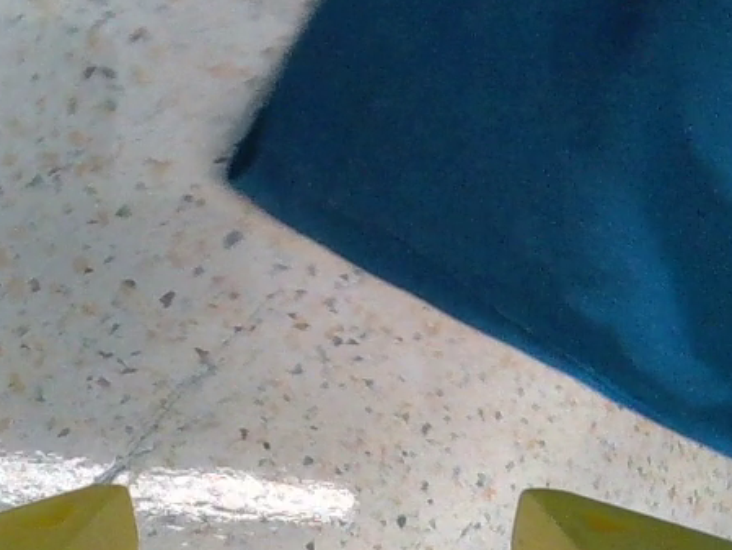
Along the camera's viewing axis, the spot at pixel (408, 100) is 5.6 inches out.
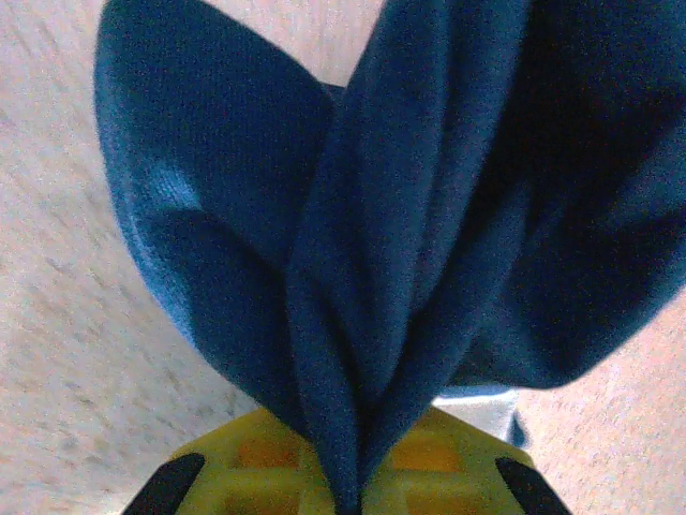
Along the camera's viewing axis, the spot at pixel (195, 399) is 6.2 inches out.
